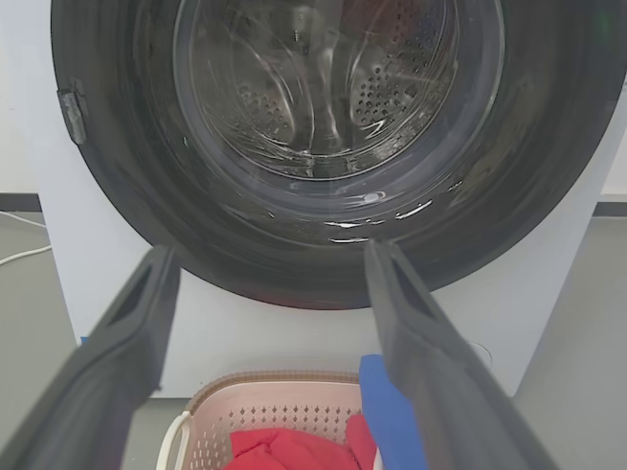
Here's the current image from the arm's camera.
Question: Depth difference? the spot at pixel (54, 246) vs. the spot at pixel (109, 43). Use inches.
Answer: 4.9

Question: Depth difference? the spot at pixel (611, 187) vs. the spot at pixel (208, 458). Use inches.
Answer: 25.8

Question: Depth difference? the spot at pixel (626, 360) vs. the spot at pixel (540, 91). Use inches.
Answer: 15.5

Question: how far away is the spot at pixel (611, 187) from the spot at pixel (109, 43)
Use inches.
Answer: 48.5

